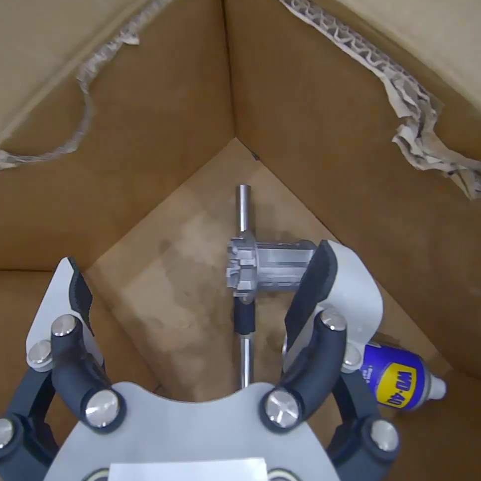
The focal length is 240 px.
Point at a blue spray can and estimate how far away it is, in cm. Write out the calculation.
Pixel: (400, 380)
Opposite edges: (396, 408), (409, 351)
Size in pixels = sqrt((409 - 396)^2 + (408 - 351)^2) = 58 px
Physical size: about 3.9 cm
Distance = focal length * physical size / size in pixels = 240 * 3.9 / 58 = 16.1 cm
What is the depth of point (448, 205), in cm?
9.8
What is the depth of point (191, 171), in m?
0.252
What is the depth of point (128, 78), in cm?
12.9
